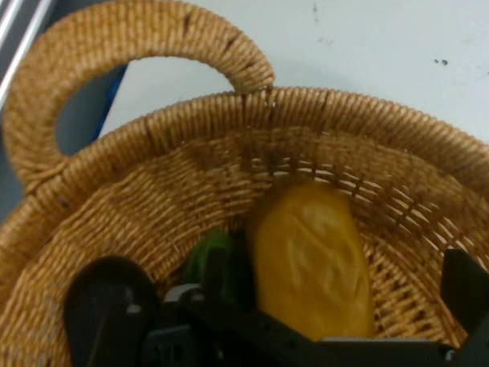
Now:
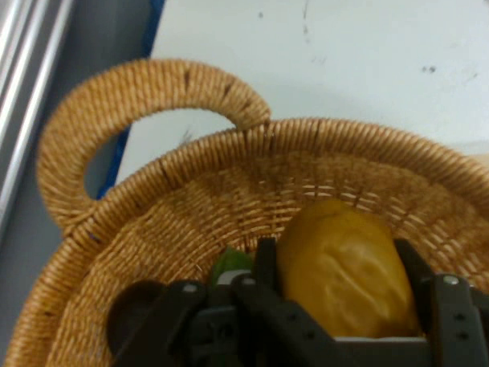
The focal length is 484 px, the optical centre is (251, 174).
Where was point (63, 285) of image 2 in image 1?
[19, 251]
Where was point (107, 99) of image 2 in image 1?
[92, 34]
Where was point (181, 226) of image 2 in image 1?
[160, 199]
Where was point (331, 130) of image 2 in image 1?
[340, 103]
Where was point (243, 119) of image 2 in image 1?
[244, 80]
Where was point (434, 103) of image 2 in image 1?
[443, 99]
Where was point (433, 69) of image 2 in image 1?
[445, 62]
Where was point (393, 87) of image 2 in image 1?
[401, 78]
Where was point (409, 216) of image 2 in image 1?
[412, 211]
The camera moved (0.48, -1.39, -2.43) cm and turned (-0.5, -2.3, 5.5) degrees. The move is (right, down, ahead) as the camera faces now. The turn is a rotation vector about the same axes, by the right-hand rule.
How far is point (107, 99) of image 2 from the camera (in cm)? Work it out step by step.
Match in image 1: (92, 34)
Lens distortion: small
Without the rotation = (92, 34) rotated by (0.5, 2.3, -5.5) degrees = (100, 46)
Disparity in y = 46 − 99 = -53 px
Pixels from centre = 46 − 174 = -128 px
Depth = (focal length × move down − pixels from centre × move ahead) / disparity = (484 × (-1.39) − (-128) × (-2.43)) / (-53) = (-672.76 − 311.04) / (-53) = -983.8 / (-53) = 18.6 cm
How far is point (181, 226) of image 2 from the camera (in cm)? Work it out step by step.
Match in image 1: (160, 199)
Lens distortion: small
Without the rotation = (160, 199) rotated by (0.5, 2.3, -5.5) degrees = (183, 202)
Disparity in y = 202 − 226 = -24 px
Pixels from centre = 202 − 174 = 28 px
Depth = (focal length × move down − pixels from centre × move ahead) / disparity = (484 × (-1.39) − 28 × (-2.43)) / (-24) = (-672.76 − (-68.04)) / (-24) = -604.72 / (-24) = 25.2 cm
